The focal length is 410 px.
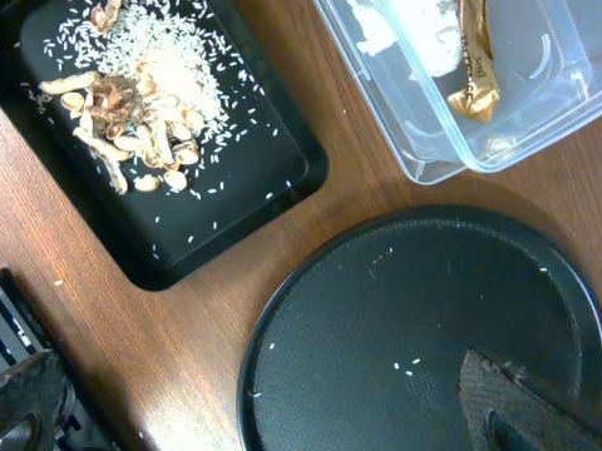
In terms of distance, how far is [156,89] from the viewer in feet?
1.08

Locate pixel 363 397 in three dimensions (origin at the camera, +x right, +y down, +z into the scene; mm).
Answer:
(60, 169, 403)

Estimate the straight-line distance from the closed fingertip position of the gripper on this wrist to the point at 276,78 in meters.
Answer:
0.28

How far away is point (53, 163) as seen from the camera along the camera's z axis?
307mm

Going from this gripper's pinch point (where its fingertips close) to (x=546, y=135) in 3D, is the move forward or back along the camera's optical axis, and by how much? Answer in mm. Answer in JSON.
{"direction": "forward", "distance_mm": 191}

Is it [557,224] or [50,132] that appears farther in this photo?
[557,224]

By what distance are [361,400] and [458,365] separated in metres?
0.10

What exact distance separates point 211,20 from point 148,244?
198 millimetres

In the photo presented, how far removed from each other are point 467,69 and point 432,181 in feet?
0.31

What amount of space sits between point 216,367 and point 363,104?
0.28 m

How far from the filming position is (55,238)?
33.8cm

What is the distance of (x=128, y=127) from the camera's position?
32.9cm

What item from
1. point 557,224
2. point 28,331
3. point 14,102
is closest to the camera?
point 14,102

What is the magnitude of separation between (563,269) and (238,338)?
31.4 cm

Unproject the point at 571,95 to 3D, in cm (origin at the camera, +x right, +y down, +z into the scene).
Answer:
(24.0, -11.6, 38.3)

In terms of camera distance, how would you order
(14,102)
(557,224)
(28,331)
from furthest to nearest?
(557,224) > (28,331) > (14,102)

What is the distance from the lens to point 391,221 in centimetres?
37.2

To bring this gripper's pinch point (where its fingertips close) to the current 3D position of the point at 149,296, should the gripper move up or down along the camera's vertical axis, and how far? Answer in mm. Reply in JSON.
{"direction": "down", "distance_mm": 30}

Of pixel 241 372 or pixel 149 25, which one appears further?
pixel 241 372

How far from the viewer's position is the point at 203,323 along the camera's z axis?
37.0cm

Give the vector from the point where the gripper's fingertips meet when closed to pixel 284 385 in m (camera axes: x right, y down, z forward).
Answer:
(-0.008, 0.119, 0.293)

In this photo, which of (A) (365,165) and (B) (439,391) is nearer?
(A) (365,165)

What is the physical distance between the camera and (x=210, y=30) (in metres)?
0.33

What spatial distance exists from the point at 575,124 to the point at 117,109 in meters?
0.34

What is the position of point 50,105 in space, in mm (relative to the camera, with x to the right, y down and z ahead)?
(-208, -100, 321)

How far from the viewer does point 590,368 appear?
430mm

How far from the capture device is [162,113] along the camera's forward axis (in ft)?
1.09
